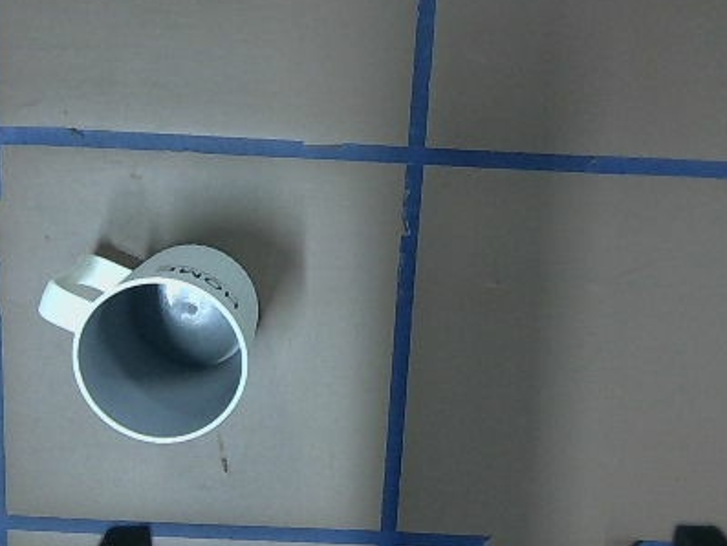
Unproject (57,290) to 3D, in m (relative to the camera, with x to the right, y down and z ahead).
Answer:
(-0.149, 0.008, 0.411)

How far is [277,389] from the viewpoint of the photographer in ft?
1.672

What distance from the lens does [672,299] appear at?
0.505m

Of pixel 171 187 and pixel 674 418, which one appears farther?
pixel 674 418

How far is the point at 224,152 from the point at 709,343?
1.006 ft

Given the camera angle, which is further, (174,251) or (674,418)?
(674,418)

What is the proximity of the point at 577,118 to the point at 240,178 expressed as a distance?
7.60 inches

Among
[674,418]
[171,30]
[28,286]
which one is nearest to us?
[171,30]

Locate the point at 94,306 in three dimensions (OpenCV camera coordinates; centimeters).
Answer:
(-12.7, 1.6, 39.9)

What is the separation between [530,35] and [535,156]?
67 mm

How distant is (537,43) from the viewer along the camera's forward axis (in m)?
0.468

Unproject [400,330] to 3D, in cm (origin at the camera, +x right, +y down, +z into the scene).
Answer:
(2.2, 3.4, 50.4)

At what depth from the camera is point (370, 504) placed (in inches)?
20.82

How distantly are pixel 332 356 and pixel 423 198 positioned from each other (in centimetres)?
10.8

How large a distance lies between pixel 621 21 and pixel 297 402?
0.286 metres

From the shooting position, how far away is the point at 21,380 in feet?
1.649

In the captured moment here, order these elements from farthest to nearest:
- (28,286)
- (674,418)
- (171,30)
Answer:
1. (674,418)
2. (28,286)
3. (171,30)

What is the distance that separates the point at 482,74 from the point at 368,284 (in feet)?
0.446

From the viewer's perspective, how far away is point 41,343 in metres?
0.498

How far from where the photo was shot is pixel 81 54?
1.511 ft

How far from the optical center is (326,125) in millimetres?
474

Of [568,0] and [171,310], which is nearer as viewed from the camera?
[568,0]

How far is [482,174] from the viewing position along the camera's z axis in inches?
19.05
